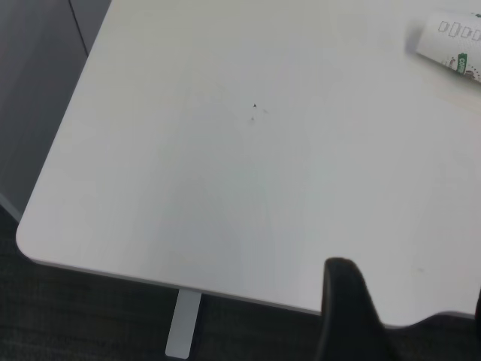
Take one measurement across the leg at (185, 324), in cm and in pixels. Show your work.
True span ≈ 5.7 cm
Edge pixels: (172, 321), (194, 326)
Apparent span = sqrt((194 - 172)^2 + (326 - 321)^2) = 23 px
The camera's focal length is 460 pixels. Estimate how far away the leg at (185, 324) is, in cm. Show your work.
Distance from the camera = focal length * true span / apparent span = 460 * 5.7 / 23 = 114.0 cm
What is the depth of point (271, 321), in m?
1.142
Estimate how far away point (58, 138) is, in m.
0.545
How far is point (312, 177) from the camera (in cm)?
53.3
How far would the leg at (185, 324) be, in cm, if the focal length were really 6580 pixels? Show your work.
Distance from the camera = focal length * true span / apparent span = 6580 * 5.7 / 23 = 1630.7 cm
